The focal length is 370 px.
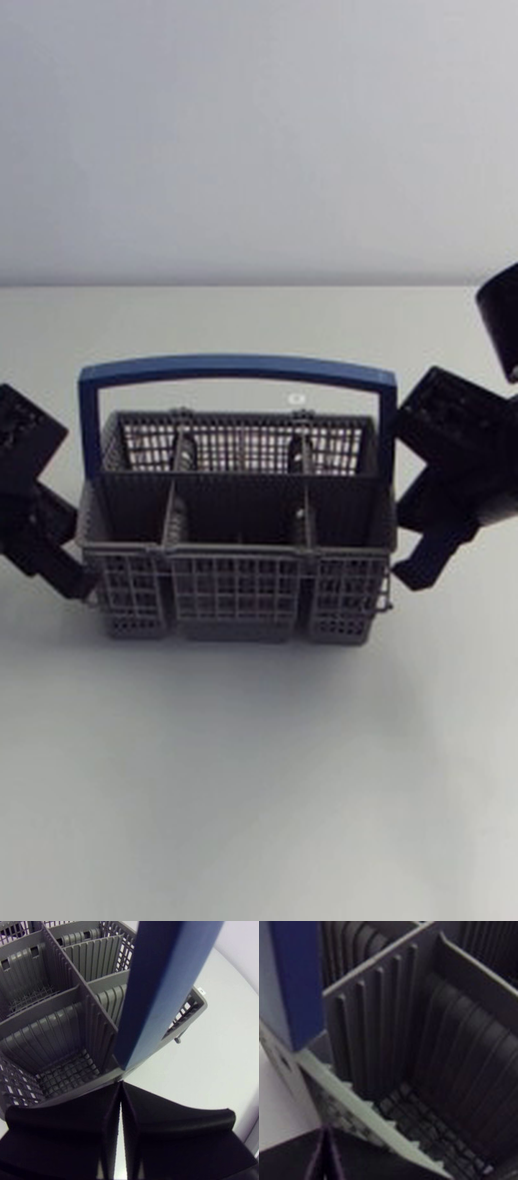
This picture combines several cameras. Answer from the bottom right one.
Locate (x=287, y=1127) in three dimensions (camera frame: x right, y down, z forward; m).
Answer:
(-0.056, 0.043, 0.196)

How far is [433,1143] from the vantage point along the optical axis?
7.76 inches

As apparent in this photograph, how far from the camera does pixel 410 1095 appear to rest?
211 millimetres

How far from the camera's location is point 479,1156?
193 mm

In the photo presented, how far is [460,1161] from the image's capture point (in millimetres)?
193

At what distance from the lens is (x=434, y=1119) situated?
0.674ft

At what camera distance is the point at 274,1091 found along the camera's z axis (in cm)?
20.6

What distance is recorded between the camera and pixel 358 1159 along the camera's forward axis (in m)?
0.077

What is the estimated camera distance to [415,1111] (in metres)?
0.207

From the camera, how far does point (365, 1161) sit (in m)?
0.075
